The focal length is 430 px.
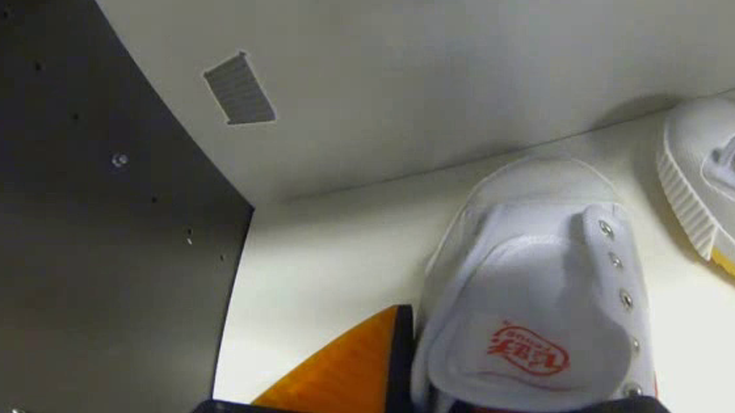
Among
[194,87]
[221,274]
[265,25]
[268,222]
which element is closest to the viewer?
[265,25]

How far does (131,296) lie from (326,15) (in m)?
0.166

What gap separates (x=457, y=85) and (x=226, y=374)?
0.704ft

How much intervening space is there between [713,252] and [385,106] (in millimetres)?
180

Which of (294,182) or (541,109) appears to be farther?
(294,182)

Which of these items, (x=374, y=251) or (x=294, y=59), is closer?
(x=294, y=59)

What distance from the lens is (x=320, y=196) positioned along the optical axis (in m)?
0.266

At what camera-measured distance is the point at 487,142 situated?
225 mm

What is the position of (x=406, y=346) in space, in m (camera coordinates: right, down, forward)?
(0.010, 0.051, 0.125)

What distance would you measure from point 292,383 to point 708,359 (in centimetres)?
16.0

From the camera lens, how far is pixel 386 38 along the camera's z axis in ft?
0.562

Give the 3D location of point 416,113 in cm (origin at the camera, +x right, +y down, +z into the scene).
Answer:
(2.5, -5.4, 20.8)

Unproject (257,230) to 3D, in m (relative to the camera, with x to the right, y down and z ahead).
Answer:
(-0.072, 0.020, 0.270)

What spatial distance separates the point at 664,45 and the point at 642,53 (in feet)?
0.049

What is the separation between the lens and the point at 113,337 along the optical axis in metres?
0.144

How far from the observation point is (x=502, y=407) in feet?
0.284

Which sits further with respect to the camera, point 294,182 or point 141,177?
point 294,182

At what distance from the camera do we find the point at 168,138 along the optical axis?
0.205 m

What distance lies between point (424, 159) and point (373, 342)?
0.455ft

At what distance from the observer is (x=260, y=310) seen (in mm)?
230

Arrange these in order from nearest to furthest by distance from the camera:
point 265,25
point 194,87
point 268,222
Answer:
point 265,25 < point 194,87 < point 268,222

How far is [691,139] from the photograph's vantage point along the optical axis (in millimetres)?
151

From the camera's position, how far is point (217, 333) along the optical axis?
0.211 m
